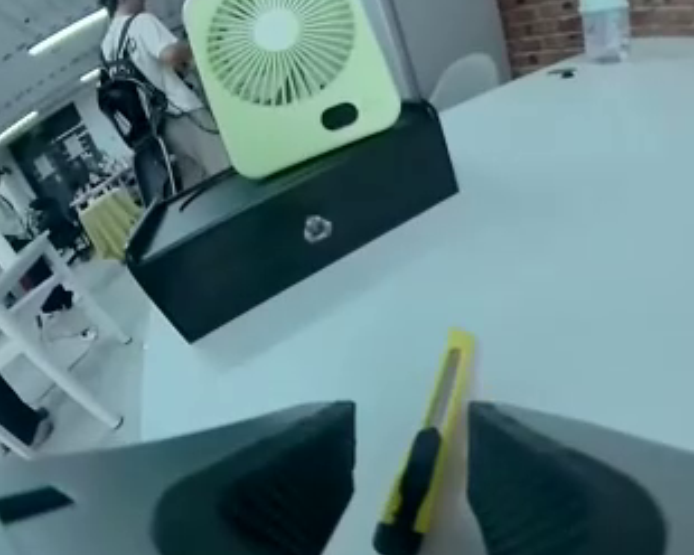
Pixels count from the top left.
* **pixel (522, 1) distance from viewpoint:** 88 cm
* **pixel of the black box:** (292, 227)
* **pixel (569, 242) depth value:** 18 cm
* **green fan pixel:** (283, 54)
